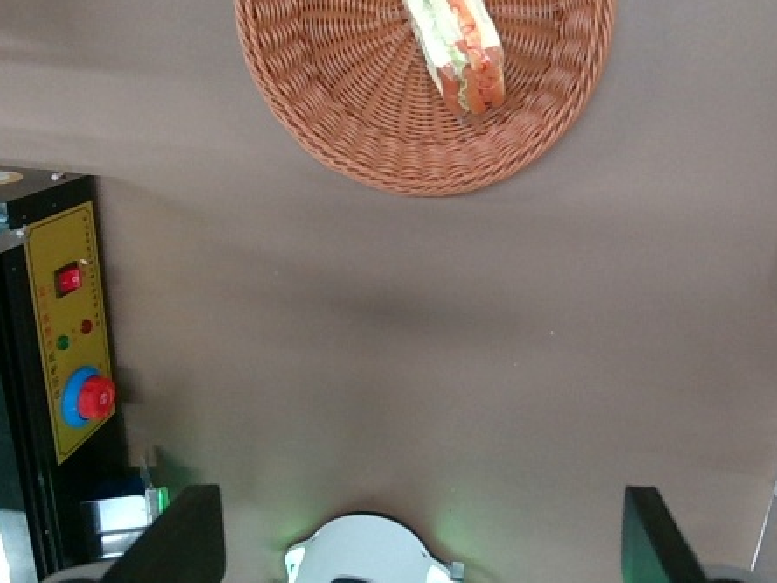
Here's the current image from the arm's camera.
Q: Is the sandwich @ 448,13 less than 0.26 m from where the fingers end?
A) No
B) Yes
A: A
